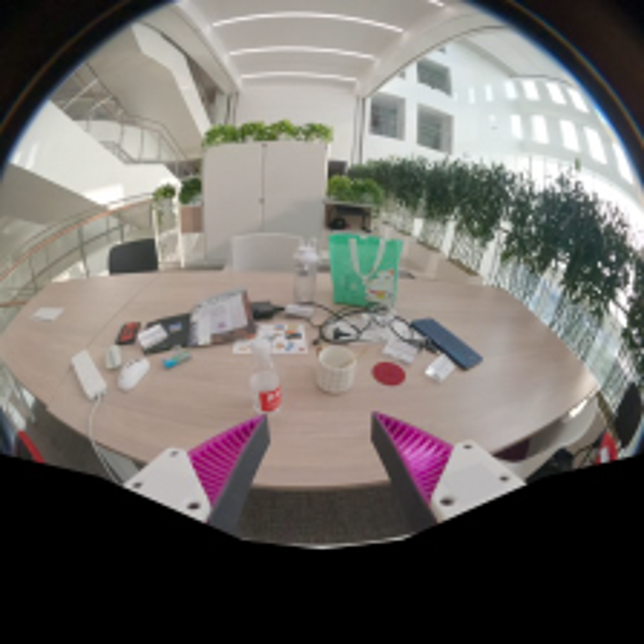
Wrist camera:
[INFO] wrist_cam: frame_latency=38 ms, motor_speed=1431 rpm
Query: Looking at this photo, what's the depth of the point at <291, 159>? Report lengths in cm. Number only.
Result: 256
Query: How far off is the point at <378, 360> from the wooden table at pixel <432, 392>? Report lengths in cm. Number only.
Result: 17
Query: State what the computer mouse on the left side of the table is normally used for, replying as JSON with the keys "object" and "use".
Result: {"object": "computer mouse", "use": "moving the pointer and clicking on a computer"}
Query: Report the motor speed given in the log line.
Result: The motor speed is 1431 rpm.
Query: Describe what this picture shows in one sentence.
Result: Two gripper fingers with magenta inner surfaces reach toward a pale wooden table scattered with a bottle, a cup, cables, papers and a bag, in a bright indoor space with plants.
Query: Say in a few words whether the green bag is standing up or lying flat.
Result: Standing up
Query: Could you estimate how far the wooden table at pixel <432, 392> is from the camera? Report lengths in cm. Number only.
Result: 54
